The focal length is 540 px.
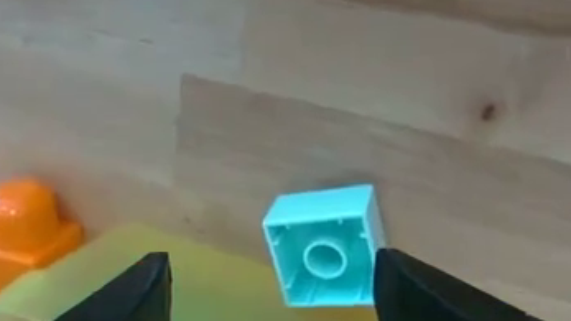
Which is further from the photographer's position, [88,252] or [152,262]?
[88,252]

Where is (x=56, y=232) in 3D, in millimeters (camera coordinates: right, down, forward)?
(-90, 28, 203)

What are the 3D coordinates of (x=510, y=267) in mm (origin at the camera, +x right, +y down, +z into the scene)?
(70, 34, 173)

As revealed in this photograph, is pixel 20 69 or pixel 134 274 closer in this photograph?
pixel 134 274

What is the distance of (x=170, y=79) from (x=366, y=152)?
0.223 feet

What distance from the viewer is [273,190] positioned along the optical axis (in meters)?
0.184

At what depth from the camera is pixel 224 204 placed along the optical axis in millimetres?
191

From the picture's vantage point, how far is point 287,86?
0.553 ft

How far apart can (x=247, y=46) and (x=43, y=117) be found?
0.288 feet

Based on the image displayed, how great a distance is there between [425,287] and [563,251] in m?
0.100

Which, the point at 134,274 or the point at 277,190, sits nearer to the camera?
the point at 134,274

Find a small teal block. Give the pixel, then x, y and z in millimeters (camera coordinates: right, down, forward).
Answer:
(321,246), at (11, 26, 165)

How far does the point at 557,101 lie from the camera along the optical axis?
0.151 meters

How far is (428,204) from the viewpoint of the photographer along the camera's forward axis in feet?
0.564

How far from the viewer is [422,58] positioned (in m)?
0.155

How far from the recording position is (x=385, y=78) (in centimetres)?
16.0

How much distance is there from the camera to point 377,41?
0.514 feet

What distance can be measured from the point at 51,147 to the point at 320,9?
116 mm
